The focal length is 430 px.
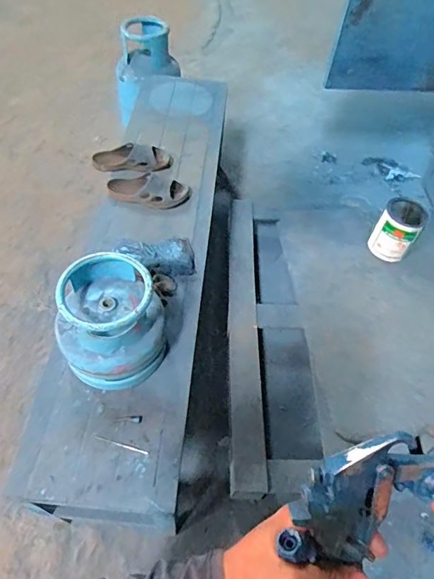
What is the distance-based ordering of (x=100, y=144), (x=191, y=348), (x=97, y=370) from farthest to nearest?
(x=100, y=144) > (x=191, y=348) > (x=97, y=370)

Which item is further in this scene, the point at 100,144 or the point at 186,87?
the point at 100,144

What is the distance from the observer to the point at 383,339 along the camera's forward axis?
4.827 ft

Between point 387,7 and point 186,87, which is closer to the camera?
point 387,7

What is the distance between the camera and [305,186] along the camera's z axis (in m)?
2.144

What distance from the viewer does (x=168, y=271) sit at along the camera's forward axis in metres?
1.228

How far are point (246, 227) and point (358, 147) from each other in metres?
0.895

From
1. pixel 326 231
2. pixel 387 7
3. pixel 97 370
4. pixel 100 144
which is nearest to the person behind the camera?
pixel 97 370

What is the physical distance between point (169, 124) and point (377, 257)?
0.991m

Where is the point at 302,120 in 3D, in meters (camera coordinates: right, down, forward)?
(0.476, -0.945, 2.399)

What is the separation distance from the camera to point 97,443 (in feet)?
3.249

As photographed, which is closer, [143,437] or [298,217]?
[143,437]

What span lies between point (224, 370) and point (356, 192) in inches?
44.92

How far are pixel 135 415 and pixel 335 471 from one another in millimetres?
816

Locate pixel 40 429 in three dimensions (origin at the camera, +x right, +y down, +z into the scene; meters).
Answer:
(-0.416, 0.329, 1.010)

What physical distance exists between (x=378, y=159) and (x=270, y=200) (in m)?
0.653

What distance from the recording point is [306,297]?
1.589 meters

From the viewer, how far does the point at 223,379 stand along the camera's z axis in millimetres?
1512

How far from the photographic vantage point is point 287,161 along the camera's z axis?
2230mm

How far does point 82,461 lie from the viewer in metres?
0.967

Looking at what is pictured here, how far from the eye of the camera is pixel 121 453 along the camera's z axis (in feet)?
3.198

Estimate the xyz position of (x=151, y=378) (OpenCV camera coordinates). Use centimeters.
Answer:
(-16.4, 22.3, 107.4)

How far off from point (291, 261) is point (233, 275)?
24.1 cm
